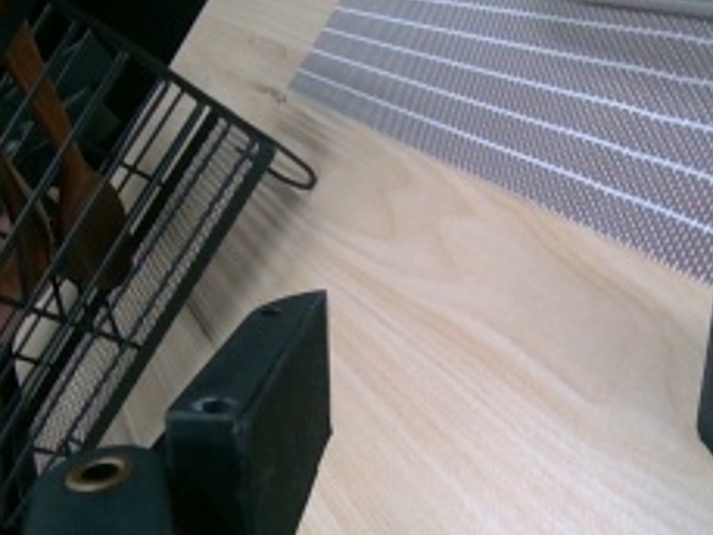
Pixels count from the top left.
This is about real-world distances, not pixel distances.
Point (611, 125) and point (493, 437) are 10.0 cm apart.
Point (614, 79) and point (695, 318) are 8.7 cm apart.
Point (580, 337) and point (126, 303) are 30.4 cm apart.
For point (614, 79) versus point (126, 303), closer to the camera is point (614, 79).
